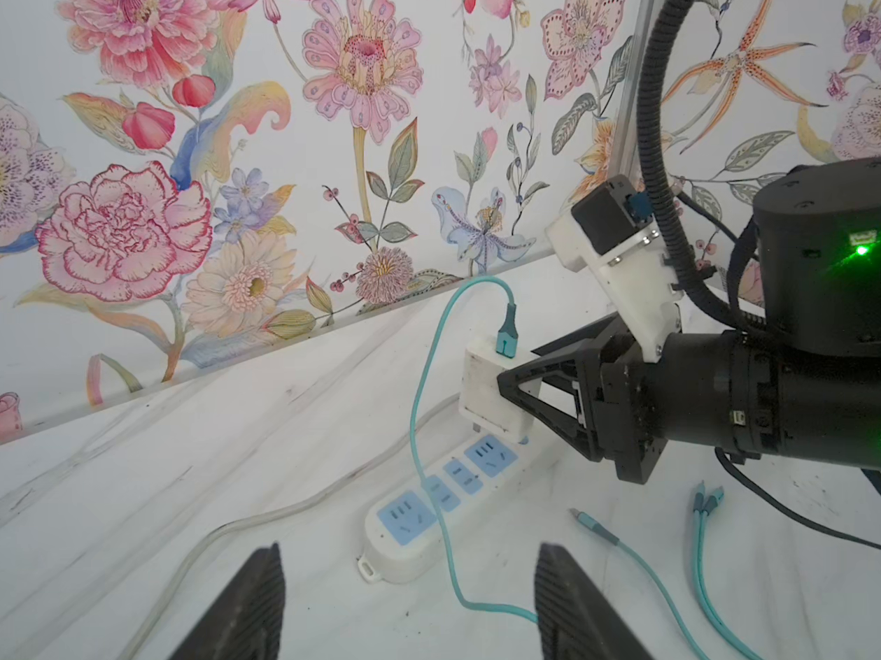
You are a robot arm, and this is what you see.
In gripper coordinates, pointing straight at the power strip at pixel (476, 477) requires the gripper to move down.
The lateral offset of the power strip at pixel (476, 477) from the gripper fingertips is 2.0 inches to the right.
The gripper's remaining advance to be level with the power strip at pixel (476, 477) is 8.5 inches.
